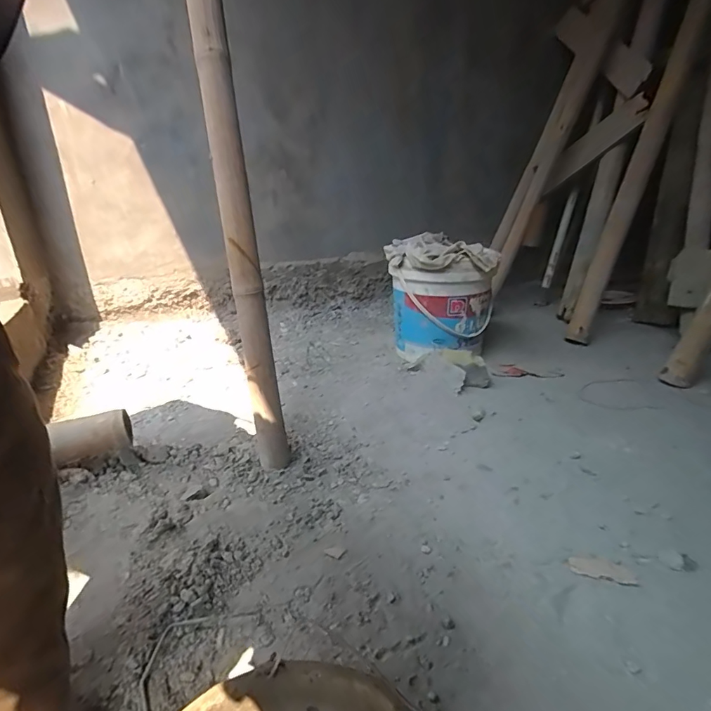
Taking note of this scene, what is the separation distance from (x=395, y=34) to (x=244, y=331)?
4.759 feet

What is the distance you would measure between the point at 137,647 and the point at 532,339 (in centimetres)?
145.0

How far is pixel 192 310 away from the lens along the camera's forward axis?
1.633 metres

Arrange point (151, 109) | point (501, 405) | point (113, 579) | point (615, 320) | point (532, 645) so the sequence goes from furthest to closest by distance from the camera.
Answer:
point (615, 320), point (151, 109), point (501, 405), point (113, 579), point (532, 645)

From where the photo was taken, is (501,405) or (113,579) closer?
(113,579)

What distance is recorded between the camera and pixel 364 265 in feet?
5.979

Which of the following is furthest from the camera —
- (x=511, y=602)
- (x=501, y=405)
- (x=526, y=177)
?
(x=526, y=177)

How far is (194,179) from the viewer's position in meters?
1.455

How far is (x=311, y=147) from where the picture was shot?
1696 mm

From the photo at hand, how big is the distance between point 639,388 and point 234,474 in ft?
3.147

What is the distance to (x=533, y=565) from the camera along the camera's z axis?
621 millimetres

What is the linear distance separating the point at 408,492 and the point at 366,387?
45.6 centimetres

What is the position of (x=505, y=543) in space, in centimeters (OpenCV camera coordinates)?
(22.2, 27.9, 66.7)

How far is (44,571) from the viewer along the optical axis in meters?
0.378

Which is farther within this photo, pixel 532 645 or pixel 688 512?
pixel 688 512

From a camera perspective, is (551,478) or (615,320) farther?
(615,320)

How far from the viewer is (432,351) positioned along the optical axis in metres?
1.233

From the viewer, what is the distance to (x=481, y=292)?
1.168 metres

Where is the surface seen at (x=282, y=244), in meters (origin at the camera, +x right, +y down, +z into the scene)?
(-0.268, -0.407, 1.655)

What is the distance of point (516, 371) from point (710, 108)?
1.141 meters

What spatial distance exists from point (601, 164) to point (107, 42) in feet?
5.637

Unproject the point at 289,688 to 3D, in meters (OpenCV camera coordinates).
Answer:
(-0.050, 0.256, 0.345)

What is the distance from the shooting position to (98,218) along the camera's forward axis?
4.692ft
